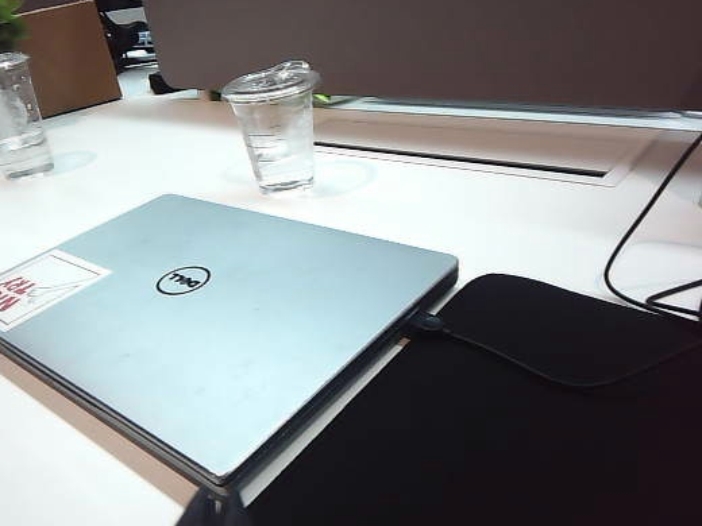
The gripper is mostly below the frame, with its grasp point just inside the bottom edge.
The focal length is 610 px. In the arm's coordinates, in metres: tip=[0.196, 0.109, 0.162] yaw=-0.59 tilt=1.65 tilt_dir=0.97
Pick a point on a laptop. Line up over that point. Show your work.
Laptop: pixel (203, 324)
Spot straight below the gripper: below the image
Gap right in the image ≈ -0.059 m
Gap up in the image ≈ 0.263 m
Image right, in the arm's axes = (cos(yaw), sin(yaw)) = (cos(-0.59), sin(-0.59)) = (0.831, -0.556)
Image up, in the arm's axes = (-sin(yaw), cos(yaw)) = (0.556, 0.831)
Move = gap right × image right + gap up × image up = -0.059 × (0.831, -0.556) + 0.263 × (0.556, 0.831) = (0.097, 0.251) m
New position = tip + move = (0.196, 0.109) + (0.097, 0.251) = (0.293, 0.360) m
Distance to move = √(0.097² + 0.251²) = 0.269 m
Already lined up (within 0.02 m)? 0.269 ≥ 0.02, so no
